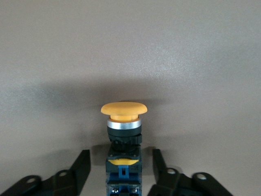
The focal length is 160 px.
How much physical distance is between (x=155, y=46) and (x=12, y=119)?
0.157 metres

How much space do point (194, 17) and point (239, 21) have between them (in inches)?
1.65

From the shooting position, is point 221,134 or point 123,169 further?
point 221,134

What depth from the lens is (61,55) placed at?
0.148m

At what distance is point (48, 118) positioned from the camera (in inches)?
6.10

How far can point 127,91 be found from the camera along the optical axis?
152 mm

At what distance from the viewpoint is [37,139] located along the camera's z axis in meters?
0.157

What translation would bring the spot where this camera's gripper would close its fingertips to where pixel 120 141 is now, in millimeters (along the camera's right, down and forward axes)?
(2, -24, -32)

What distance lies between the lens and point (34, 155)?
159 mm

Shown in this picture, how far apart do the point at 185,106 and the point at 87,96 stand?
3.77 inches

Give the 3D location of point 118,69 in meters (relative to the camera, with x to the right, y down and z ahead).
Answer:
(-0.012, -0.028, 0.149)

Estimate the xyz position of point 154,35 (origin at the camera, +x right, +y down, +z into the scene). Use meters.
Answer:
(0.021, -0.058, 0.146)

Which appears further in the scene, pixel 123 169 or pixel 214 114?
pixel 214 114

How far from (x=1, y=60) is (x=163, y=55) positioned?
0.153 metres

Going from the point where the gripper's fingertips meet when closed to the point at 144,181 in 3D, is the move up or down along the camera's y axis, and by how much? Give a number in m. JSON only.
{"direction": "down", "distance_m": 0.026}

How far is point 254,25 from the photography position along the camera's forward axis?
0.144m

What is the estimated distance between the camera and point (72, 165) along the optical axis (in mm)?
125

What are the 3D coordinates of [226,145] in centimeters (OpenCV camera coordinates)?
(9.6, 4.7, 15.7)

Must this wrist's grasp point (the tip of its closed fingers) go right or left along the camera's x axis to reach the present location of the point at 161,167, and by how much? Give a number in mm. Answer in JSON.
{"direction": "right", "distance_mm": 34}

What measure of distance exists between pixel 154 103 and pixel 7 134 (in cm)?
15.0

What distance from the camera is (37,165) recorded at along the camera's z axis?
160mm

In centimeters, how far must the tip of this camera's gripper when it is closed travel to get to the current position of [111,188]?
3.6

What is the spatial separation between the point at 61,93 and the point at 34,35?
5.9cm

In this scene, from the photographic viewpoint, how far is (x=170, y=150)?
0.518ft
